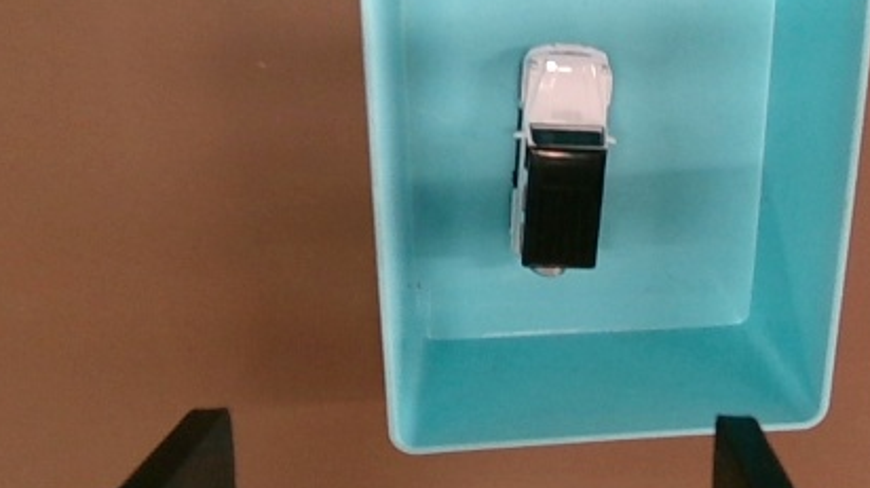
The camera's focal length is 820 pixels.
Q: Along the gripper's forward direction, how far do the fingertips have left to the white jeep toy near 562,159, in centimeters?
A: Approx. 26.9 cm.
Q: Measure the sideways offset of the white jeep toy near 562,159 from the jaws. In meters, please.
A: It comes to 0.028 m right.
